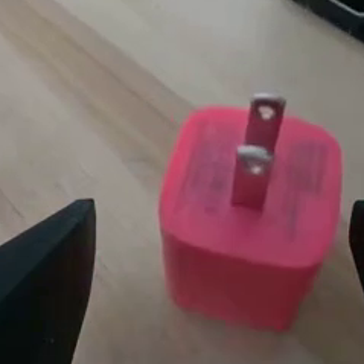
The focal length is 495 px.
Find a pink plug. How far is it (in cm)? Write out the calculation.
Position in the image: (251, 215)
Edges: (161, 188), (337, 229)
Size in the image = sqrt((337 - 161)^2 + (229 - 188)^2) = 181 px
Physical size: about 3.7 cm
Depth = focal length * physical size / size in the image = 495 * 3.7 / 181 = 10.1 cm
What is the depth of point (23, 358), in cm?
6.8
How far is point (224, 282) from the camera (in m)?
0.11
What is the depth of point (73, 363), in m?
0.12
